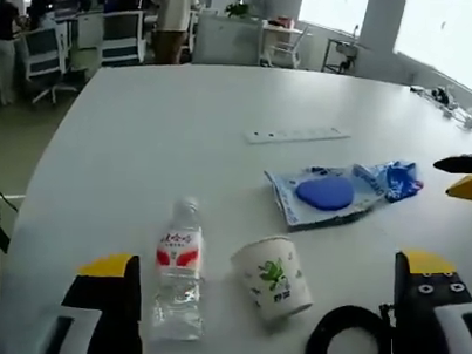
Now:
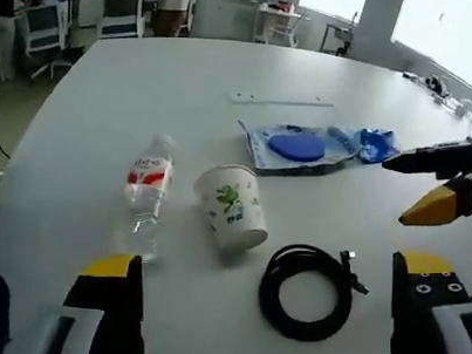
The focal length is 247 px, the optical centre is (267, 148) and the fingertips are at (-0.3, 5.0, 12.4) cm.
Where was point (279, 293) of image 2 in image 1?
out of view
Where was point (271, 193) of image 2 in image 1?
[306, 251]
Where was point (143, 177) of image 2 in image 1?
[176, 257]
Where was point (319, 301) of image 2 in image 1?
out of view
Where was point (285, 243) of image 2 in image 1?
[330, 307]
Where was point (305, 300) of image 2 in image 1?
out of view
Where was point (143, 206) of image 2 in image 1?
[182, 291]
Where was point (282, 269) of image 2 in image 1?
[327, 330]
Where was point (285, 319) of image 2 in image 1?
out of view
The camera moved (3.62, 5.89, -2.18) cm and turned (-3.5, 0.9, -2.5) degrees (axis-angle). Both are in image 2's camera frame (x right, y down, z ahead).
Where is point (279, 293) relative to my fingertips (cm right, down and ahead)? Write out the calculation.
Same point in image 1: out of view, so can't triangulate
Depth by eye ≈ 22.7 cm
Right of the camera ≈ 1.3 cm
Down from the camera ≈ 15.2 cm
Offset = (right, down, depth) − fingertips = (1.3, 15.2, 22.7) − (-0.3, 5.0, 12.4) = (1.6, 10.2, 10.3) cm
Between the fingers? no
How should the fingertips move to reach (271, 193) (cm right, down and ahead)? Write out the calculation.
Same point in image 1: (306, 251)
Lens distortion: too large to triangulate
Depth by eye ≈ 34.5 cm
Right of the camera = (x − centre x) × depth / focal length = (271 − 267) × 34.5 / 247 = 0.6 cm
Down from the camera = (y − centre y) × depth / focal length = (193 − 148) × 34.5 / 247 = 6.3 cm
Offset = (right, down, depth) − fingertips = (0.6, 6.3, 34.5) − (-0.3, 5.0, 12.4) = (0.9, 1.3, 22.1) cm
Between the fingers? no
